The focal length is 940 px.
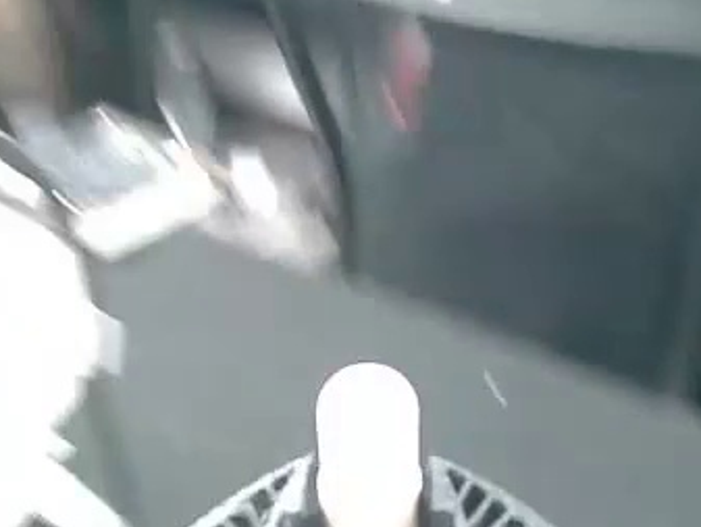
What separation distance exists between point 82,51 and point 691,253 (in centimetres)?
174.2

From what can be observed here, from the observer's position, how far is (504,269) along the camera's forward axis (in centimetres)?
83.8

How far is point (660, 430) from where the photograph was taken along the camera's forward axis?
48.2cm

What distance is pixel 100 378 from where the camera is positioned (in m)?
0.532

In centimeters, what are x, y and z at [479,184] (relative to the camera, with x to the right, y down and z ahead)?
(11.1, -6.9, 80.9)

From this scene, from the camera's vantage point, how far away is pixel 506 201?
80.3 cm

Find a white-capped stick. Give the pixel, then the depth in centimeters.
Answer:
(369, 436), 12.0 centimeters

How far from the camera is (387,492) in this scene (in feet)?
0.399

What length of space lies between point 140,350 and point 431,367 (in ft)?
0.547

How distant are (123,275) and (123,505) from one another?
0.674 feet

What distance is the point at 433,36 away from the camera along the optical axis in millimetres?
767

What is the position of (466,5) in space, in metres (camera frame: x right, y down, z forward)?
(0.089, -0.196, 0.725)

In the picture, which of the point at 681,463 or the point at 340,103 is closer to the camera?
the point at 681,463

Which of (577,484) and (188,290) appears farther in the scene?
(188,290)

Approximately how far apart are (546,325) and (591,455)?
0.381 m

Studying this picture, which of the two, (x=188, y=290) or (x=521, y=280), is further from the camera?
(x=521, y=280)

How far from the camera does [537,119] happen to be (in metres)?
0.759

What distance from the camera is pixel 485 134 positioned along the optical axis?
2.589ft
